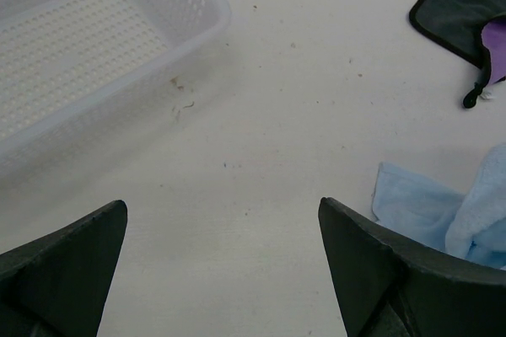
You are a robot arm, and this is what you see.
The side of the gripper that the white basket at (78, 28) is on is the left.
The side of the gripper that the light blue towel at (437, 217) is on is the right.
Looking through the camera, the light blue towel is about forty-one centimetres away.
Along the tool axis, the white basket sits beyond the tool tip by thirty-three centimetres.
